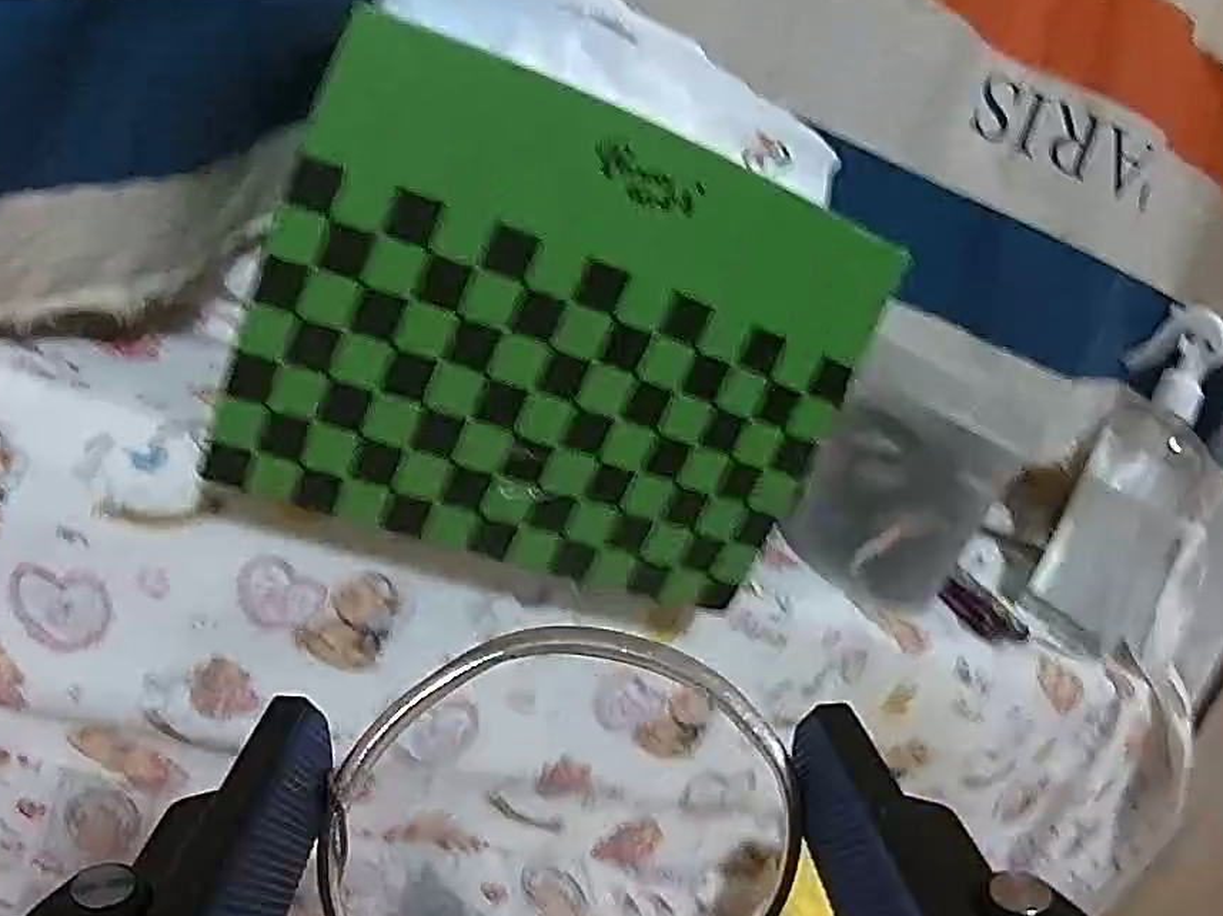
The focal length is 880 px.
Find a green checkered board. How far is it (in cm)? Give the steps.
Pixel: (458, 363)
Edges: (469, 551), (634, 118)
Apparent size = sqrt((634 - 469)**2 + (551 - 118)**2) = 463 px
Physical size ~ 12.8 cm
Depth = focal length * physical size / apparent size = 880 * 12.8 / 463 = 24.3 cm
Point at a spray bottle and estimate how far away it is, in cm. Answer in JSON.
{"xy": [1148, 484], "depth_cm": 41.4}
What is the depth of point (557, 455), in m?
0.24
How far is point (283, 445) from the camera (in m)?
0.23
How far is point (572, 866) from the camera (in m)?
0.34
